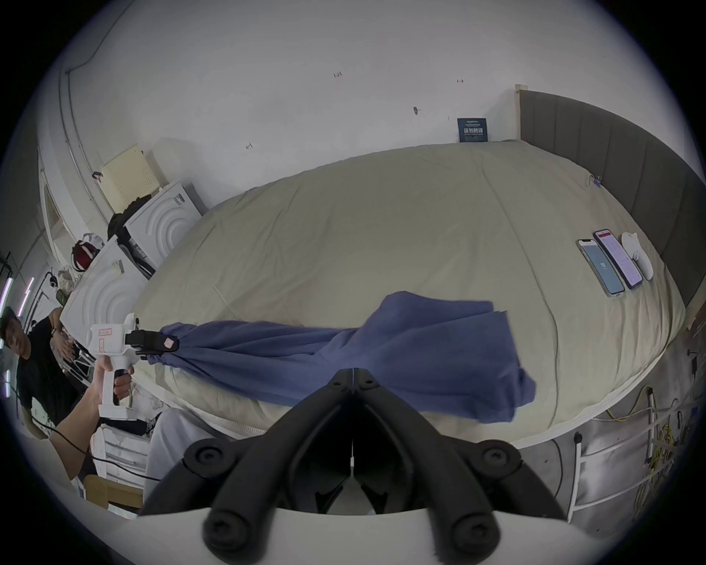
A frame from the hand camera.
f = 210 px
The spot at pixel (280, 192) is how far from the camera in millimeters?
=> Roughly 829 mm.
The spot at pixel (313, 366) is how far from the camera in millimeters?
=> Roughly 249 mm.
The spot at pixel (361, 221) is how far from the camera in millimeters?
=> Roughly 474 mm.
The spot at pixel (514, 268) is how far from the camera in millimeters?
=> Roughly 280 mm.
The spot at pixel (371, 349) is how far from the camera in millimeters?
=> Roughly 246 mm.
